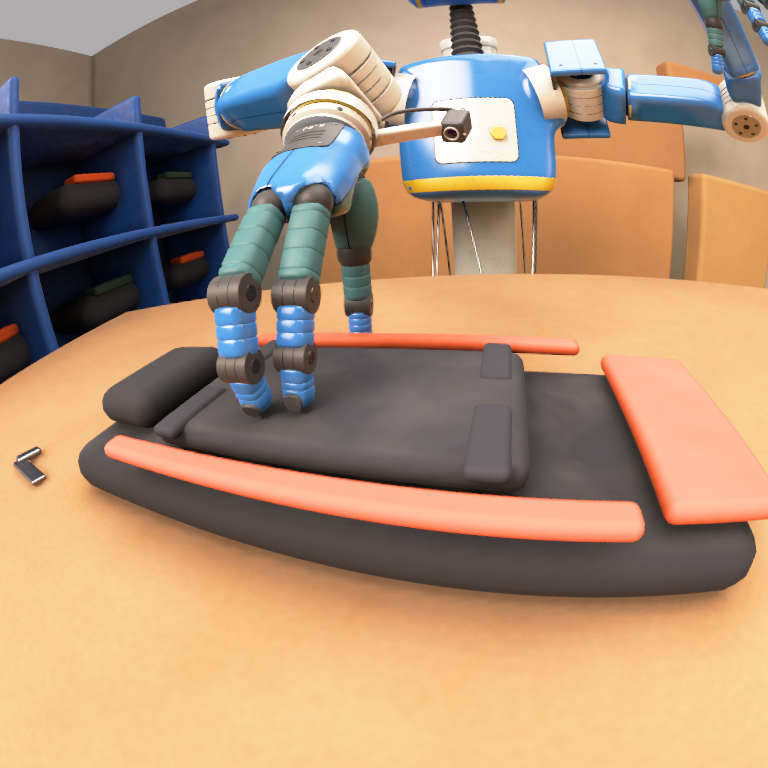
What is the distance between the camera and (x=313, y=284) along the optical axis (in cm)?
15.1

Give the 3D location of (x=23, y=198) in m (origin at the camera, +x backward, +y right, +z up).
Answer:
(-0.483, -0.736, 0.379)

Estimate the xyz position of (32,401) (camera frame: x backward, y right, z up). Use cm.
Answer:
(-33.5, -42.7, -2.1)

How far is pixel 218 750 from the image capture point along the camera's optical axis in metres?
0.073

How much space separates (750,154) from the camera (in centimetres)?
134.6

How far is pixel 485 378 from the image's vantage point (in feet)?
0.580

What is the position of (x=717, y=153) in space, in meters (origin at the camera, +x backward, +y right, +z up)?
(-1.417, 2.000, 1.382)

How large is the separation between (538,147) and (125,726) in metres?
0.846

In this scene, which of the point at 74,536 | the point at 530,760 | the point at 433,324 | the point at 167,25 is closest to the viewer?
the point at 530,760

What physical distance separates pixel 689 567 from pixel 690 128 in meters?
2.620

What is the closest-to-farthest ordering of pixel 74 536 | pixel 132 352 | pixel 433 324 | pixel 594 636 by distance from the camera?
pixel 594 636 → pixel 74 536 → pixel 433 324 → pixel 132 352

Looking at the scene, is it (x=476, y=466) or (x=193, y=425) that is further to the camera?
(x=193, y=425)

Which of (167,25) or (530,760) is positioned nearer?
(530,760)

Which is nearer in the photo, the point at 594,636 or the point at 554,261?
the point at 594,636

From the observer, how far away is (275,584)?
13.7 cm

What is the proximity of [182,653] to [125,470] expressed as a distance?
0.331 ft

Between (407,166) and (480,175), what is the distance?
0.147m

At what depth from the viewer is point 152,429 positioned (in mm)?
197

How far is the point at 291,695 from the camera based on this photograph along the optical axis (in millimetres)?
94

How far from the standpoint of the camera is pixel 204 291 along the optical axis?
147.1cm

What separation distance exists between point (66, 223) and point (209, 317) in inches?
30.98

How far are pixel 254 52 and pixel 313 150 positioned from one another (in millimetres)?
2295

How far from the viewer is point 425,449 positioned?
0.133 meters
